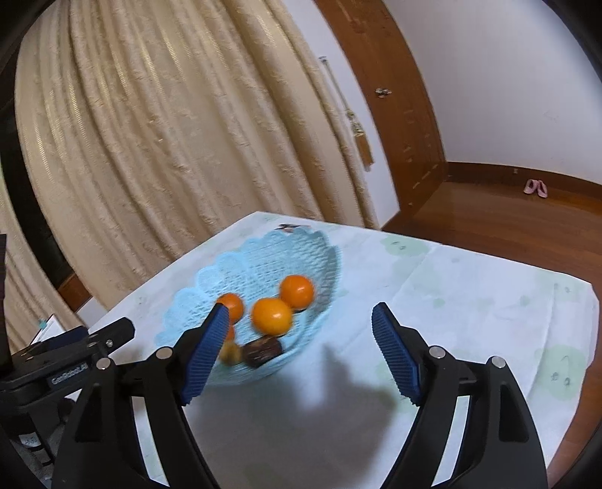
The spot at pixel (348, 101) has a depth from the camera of 4ft.
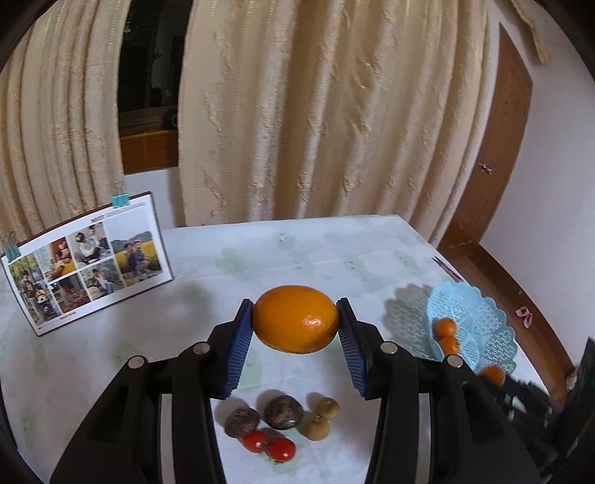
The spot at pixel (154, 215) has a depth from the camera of 1ft.
